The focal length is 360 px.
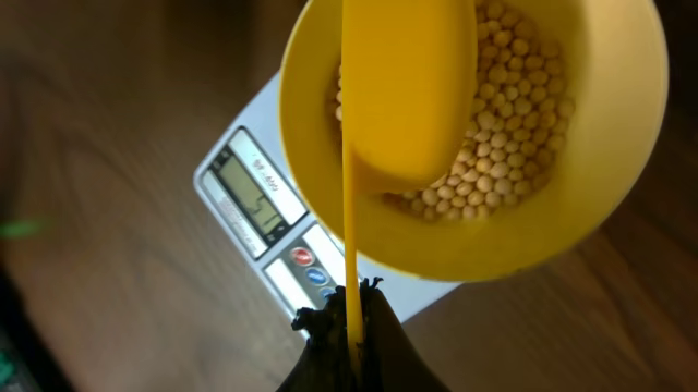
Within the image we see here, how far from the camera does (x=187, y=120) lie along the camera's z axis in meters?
0.250

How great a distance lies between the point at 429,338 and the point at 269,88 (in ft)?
0.565

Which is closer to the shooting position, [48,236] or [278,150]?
[278,150]

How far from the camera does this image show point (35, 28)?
0.292 metres

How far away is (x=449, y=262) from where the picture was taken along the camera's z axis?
0.414 ft

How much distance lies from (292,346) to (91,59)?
269mm

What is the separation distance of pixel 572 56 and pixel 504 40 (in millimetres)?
24

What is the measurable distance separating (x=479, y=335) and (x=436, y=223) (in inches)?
3.49

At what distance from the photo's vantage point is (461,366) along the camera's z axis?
20.3cm

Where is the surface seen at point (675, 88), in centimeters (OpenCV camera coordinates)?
(14.9, -4.8, 15.9)

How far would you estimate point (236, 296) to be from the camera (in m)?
0.252

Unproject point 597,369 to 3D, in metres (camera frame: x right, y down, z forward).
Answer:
(0.130, 0.091, 0.181)

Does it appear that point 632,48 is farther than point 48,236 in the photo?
No

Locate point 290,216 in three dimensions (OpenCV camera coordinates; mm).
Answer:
(-32, 13, 208)

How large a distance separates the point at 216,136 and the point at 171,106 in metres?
0.044

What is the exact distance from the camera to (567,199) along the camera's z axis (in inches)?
4.70

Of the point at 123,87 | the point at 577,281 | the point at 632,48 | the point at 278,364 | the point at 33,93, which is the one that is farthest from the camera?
the point at 33,93

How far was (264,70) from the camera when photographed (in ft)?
0.742

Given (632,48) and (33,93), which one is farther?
(33,93)

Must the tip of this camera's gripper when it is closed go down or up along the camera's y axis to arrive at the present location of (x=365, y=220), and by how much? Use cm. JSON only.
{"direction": "up", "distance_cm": 2.4}

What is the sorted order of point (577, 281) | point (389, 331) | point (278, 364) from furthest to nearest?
point (278, 364)
point (577, 281)
point (389, 331)

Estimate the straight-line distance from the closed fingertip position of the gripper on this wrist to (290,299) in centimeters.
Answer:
13.2

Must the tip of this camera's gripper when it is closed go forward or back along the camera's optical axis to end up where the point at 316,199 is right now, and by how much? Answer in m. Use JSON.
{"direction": "forward", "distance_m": 0.042}

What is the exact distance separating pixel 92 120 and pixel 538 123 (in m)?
0.315

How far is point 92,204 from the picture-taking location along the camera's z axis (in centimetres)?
29.1

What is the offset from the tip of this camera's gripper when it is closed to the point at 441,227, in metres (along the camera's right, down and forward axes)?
(0.041, -0.021, 0.056)

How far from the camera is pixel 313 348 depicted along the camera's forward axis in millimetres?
69
